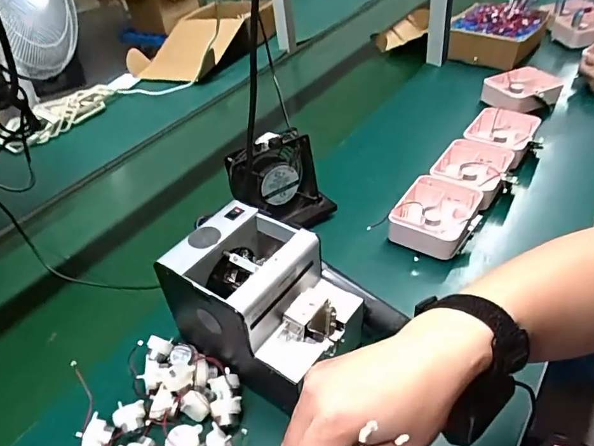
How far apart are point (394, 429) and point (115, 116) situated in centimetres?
111.2

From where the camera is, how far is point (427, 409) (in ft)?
0.862

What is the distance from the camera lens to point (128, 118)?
3.814ft

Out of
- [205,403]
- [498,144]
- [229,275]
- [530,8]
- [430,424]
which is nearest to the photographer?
[430,424]

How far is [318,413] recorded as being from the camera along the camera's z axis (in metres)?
0.256

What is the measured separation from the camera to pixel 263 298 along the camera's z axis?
42.2cm

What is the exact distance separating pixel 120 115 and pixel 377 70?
65.7 cm

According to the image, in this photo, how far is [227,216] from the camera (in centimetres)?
50.5

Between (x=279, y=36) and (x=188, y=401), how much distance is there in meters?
1.088

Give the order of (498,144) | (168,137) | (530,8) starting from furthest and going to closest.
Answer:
1. (530,8)
2. (168,137)
3. (498,144)

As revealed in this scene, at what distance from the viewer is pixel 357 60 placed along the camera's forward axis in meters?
1.158

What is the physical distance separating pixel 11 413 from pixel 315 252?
0.494 meters

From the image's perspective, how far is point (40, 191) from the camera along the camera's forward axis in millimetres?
991

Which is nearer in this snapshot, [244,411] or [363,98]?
[244,411]

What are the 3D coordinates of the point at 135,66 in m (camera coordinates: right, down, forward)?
(-0.477, -0.459, 1.348)

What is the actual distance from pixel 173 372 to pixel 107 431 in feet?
0.283

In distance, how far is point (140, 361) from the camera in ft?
1.705

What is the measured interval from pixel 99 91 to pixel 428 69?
855mm

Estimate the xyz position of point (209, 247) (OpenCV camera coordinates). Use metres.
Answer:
(-0.091, 0.026, 0.466)

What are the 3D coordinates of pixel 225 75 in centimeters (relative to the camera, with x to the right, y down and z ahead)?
(-19.0, -39.0, 122.0)

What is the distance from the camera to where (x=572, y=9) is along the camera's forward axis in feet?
3.702

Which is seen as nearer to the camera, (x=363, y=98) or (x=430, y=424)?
(x=430, y=424)
